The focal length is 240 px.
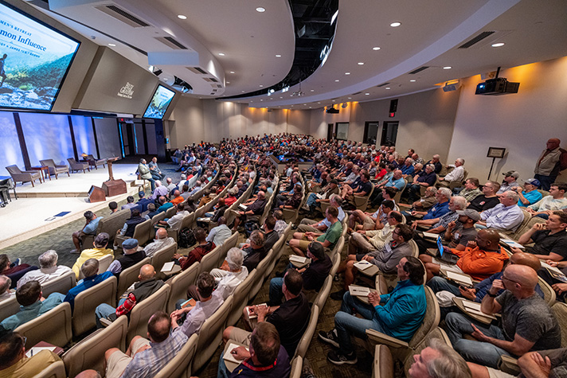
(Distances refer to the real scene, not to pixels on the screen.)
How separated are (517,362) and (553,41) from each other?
5985 mm

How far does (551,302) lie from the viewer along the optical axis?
2.04 metres

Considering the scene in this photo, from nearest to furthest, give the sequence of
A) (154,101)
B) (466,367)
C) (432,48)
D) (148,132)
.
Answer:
(466,367) → (432,48) → (154,101) → (148,132)

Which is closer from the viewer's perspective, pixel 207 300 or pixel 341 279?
pixel 207 300

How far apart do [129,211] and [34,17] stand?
16.7ft

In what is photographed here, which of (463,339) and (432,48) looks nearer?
(463,339)

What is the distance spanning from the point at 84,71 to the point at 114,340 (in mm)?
9419

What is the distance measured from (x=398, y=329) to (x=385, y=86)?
9.92 metres

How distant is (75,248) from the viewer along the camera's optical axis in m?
5.17

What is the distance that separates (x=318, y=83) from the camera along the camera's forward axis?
12234 mm

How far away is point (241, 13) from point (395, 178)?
5.15 metres

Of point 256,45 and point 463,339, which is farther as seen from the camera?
point 256,45

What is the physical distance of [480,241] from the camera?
273cm

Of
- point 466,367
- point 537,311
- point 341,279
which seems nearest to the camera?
point 466,367

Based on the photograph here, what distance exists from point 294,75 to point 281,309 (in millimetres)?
13297

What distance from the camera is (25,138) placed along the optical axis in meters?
9.88

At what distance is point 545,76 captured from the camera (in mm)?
5926

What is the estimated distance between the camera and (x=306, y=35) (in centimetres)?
773

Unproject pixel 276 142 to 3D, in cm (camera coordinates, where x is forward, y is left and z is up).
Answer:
(2131, 61, 425)

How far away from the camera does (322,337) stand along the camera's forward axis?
2.61 meters

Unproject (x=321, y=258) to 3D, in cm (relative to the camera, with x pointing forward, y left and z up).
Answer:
(279, -45, -82)

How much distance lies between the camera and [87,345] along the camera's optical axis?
6.07 feet

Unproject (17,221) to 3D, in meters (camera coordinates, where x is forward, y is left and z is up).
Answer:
(6.13, 6.91, -0.85)
